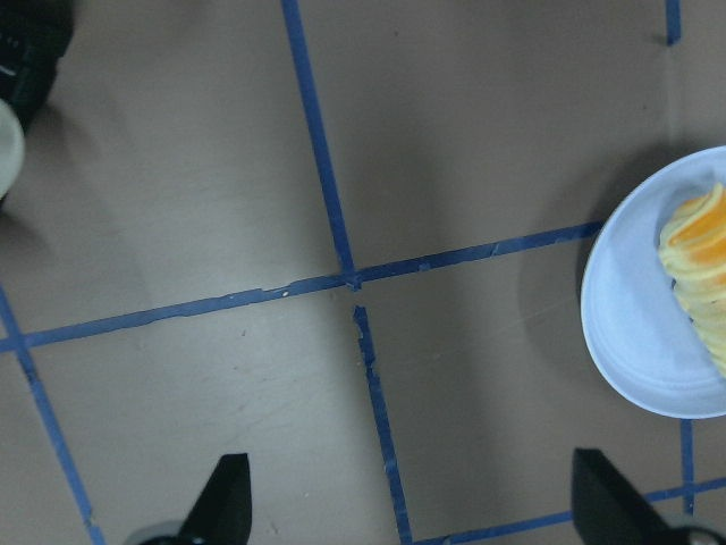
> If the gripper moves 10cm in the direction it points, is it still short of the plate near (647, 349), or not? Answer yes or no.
yes
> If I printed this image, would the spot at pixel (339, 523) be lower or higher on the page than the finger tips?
lower
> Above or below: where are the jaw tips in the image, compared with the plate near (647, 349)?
below
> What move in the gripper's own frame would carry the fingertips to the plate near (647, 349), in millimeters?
200mm to the right, 27mm down, 241mm forward
